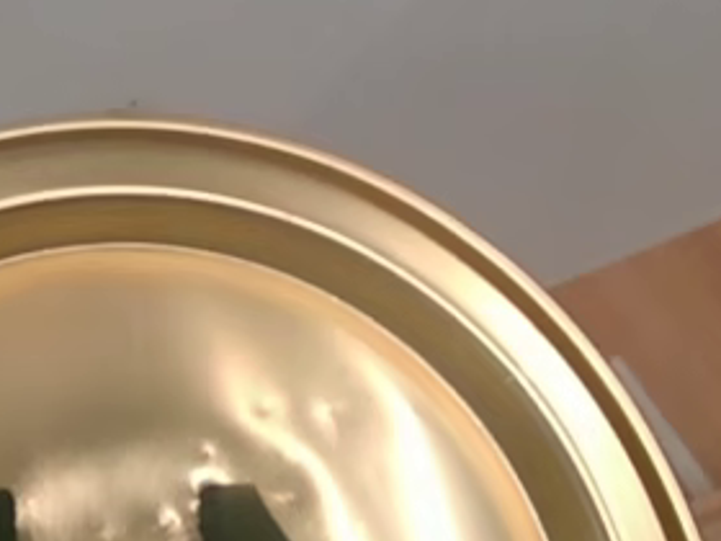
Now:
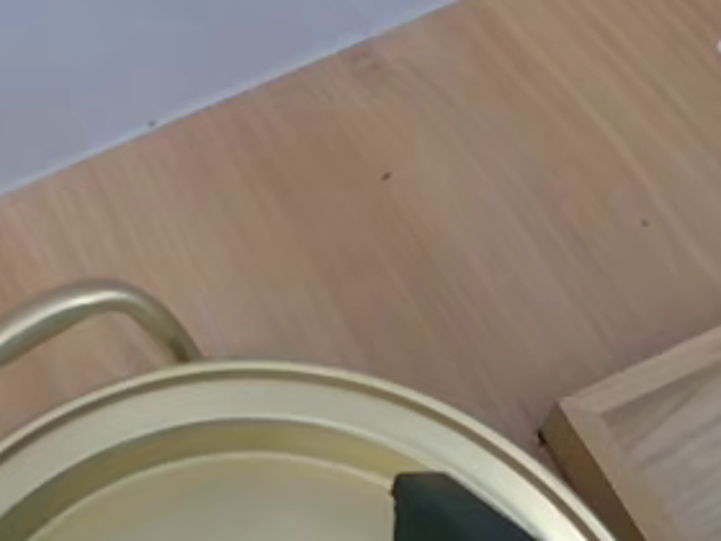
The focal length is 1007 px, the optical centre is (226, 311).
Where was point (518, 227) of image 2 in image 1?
hidden
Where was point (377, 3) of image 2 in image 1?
hidden
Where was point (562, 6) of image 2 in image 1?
hidden
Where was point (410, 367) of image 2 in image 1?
out of view
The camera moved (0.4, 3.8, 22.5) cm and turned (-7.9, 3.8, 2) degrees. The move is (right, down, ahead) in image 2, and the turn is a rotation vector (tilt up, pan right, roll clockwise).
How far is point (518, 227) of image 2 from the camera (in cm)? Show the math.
Same point in image 1: hidden, so can't triangulate
Estimated depth ~ 31.4 cm
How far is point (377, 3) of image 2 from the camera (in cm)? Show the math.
Same point in image 1: hidden, so can't triangulate
Estimated depth ~ 34.2 cm
